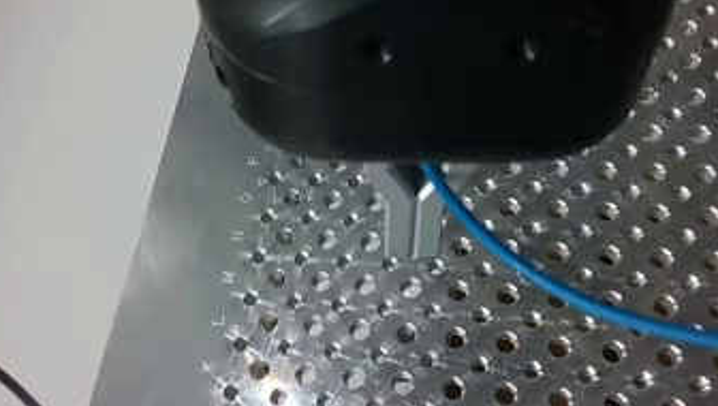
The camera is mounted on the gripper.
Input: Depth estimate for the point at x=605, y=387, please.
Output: 0.250 m.
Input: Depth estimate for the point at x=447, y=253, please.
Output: 0.286 m.
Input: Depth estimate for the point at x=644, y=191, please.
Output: 0.284 m.
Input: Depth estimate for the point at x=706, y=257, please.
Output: 0.268 m.
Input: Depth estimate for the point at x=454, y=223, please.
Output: 0.292 m.
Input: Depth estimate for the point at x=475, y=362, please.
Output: 0.264 m.
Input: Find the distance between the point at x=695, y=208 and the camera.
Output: 0.276 m.
